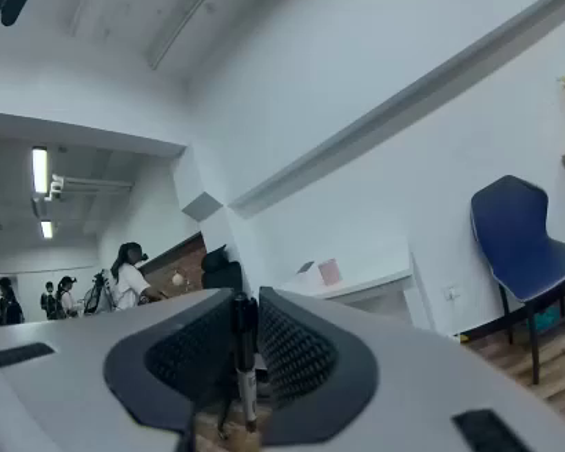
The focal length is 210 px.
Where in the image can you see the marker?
(247,370)

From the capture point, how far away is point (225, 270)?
155.4 centimetres

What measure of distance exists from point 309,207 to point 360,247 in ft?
1.427

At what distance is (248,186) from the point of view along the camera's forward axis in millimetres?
1548

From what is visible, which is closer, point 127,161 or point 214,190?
point 214,190

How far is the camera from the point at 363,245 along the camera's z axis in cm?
132.1

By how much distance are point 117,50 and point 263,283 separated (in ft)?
8.919

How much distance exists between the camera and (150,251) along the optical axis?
2705 millimetres

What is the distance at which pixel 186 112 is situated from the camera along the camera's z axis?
5.949 feet

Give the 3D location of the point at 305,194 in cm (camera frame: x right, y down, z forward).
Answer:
(16.5, -21.9, 148.4)

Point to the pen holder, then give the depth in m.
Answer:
(330, 273), 0.935 m

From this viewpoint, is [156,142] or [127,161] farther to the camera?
[127,161]

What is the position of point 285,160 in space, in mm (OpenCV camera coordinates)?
(29, -438, 1354)

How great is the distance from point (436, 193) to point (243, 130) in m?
1.408

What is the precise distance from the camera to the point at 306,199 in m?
1.485

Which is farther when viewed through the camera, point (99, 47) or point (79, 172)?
point (79, 172)

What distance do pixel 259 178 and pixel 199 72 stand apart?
1552 mm

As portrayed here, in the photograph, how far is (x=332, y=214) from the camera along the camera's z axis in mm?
1398

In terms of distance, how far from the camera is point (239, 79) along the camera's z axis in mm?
1492
